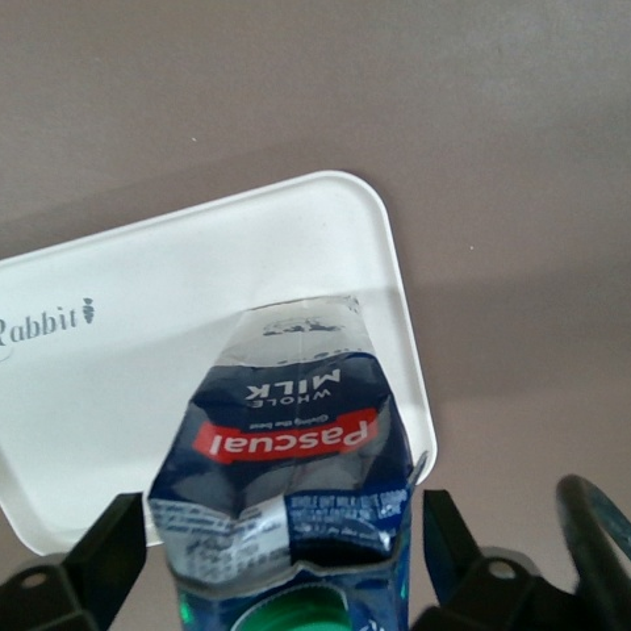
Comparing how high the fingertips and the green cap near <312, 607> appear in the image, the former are higher.
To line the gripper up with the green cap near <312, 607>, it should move 0.009 m to the right and 0.006 m down.
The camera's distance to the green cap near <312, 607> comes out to 0.122 m.
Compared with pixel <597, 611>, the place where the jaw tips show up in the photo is higher.
